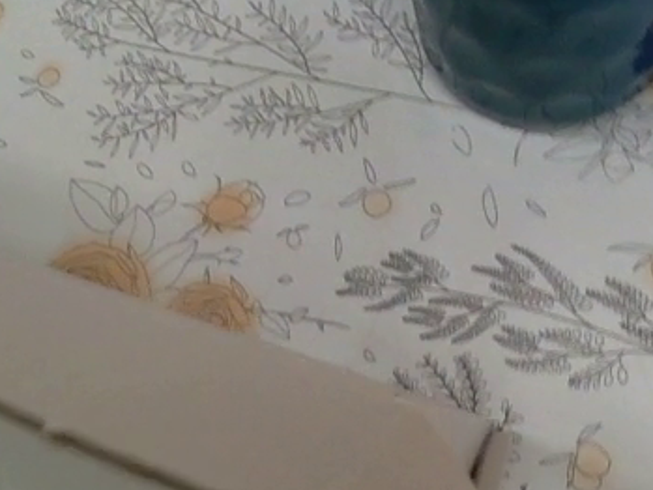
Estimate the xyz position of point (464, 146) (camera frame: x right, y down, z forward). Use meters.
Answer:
(0.044, -0.031, 0.235)

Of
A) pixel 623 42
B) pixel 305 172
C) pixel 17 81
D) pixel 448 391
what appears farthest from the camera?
pixel 17 81

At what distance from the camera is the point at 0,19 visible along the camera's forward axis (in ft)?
0.941

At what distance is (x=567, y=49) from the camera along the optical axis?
0.188 metres

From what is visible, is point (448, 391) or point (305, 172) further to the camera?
point (305, 172)

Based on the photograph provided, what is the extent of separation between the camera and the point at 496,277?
8.56 inches

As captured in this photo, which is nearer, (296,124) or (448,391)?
(448,391)

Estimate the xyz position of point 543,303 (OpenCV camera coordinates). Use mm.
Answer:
(64, 17, 212)

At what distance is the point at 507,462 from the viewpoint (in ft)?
0.648

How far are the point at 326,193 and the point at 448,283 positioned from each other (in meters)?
0.049

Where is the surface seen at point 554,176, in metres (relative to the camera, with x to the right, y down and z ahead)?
(0.070, -0.021, 0.226)

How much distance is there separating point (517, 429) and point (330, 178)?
0.319ft

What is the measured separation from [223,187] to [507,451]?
0.122 metres

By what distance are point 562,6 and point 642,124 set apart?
0.238 ft

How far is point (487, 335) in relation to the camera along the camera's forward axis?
8.33 inches

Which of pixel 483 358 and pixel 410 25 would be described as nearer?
pixel 483 358

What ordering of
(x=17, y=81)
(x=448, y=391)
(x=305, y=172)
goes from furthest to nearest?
1. (x=17, y=81)
2. (x=305, y=172)
3. (x=448, y=391)

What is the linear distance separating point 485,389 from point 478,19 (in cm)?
10.0

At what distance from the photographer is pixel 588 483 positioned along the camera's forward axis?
0.631ft

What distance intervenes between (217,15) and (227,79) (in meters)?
0.027

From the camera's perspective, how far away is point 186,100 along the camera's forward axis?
0.259 meters

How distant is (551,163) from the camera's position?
0.227 meters

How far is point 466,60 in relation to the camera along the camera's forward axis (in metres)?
0.209
